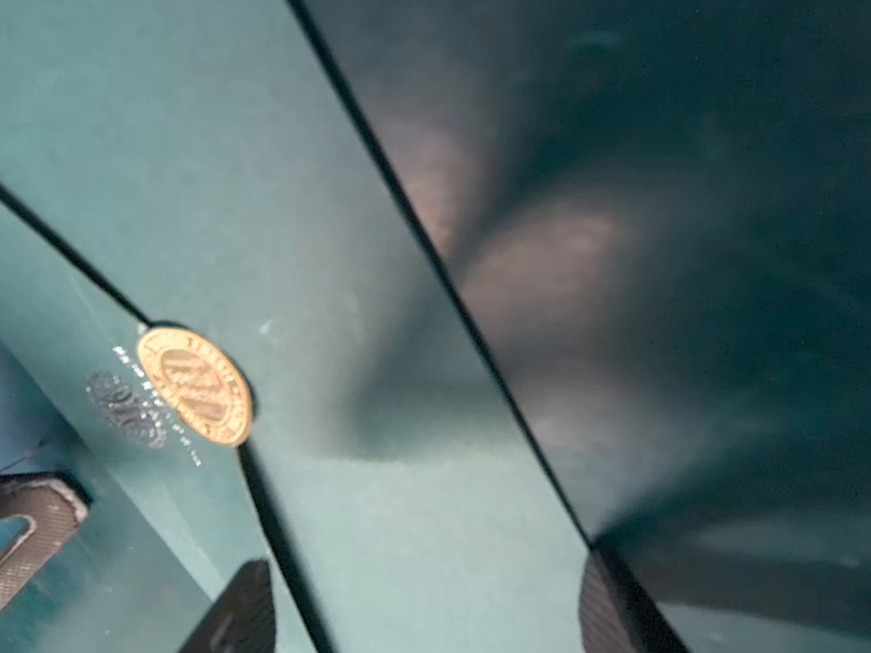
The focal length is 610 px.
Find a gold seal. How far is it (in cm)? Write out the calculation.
Position in the image: (197, 378)
Endpoints: (149, 329), (248, 434)
Size in pixels = sqrt((248 - 149)**2 + (434 - 329)**2) = 144 px
Actual size ~ 2.5 cm
Distance from the camera = focal length * actual size / size in pixels = 610 * 2.5 / 144 = 10.6 cm
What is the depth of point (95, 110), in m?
0.087
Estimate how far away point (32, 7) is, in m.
0.082
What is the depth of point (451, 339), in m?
0.081
